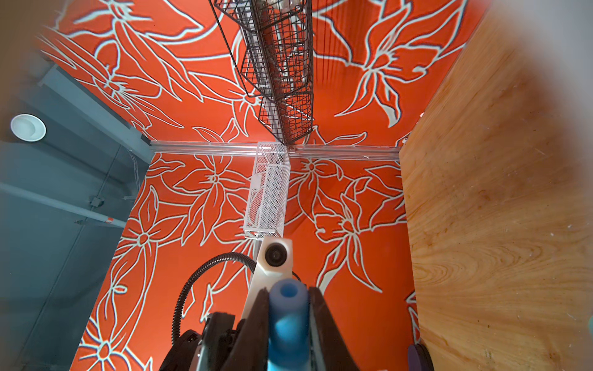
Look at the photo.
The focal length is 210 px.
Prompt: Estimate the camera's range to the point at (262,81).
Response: ~470 mm.

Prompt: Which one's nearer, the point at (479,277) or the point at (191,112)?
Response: The point at (479,277).

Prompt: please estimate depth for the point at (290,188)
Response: ~711 mm.

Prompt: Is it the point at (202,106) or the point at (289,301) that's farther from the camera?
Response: The point at (202,106).

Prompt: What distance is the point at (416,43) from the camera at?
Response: ~403 mm.

